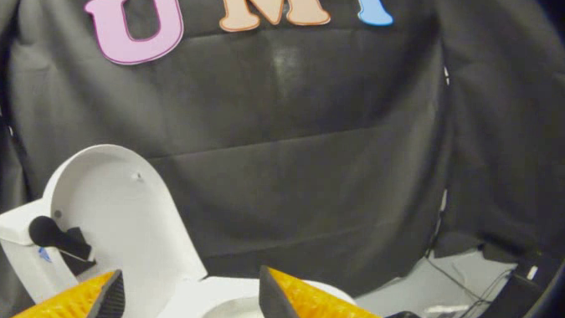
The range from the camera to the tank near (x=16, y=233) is 0.230 meters.
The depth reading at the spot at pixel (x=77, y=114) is 0.608 meters.
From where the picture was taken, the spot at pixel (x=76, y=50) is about 0.565 meters away.
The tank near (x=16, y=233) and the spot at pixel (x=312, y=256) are 0.835 meters apart.
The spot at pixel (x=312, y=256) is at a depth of 0.872 meters.
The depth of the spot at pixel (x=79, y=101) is 0.606 meters.
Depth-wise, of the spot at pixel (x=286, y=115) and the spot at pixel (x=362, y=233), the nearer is the spot at pixel (x=286, y=115).
